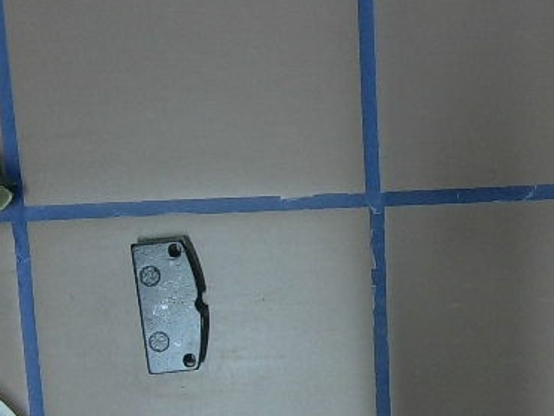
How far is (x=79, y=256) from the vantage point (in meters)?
0.481

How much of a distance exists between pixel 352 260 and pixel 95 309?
0.178 m

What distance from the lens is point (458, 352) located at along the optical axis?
1.489 feet

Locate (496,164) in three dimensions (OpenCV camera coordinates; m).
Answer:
(0.145, -0.029, 0.446)

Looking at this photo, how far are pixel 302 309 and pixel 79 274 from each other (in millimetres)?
153

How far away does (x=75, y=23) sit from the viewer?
18.66 inches

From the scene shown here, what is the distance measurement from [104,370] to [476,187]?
28.2 centimetres

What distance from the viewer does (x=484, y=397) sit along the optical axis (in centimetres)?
45.3

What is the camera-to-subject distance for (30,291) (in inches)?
19.14

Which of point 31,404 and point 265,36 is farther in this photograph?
point 31,404

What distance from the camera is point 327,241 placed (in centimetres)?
46.1

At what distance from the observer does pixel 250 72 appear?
1.516 ft

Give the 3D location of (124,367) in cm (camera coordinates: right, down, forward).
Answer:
(-10.5, 11.0, 48.1)

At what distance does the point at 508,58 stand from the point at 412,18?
68 millimetres

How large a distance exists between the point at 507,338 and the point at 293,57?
0.771 ft

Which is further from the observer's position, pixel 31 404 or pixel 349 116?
pixel 31 404

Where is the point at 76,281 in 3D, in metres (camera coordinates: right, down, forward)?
(-0.135, 0.051, 0.482)

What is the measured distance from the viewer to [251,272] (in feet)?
1.535

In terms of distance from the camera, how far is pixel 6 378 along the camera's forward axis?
1.610ft

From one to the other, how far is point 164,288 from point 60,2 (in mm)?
196
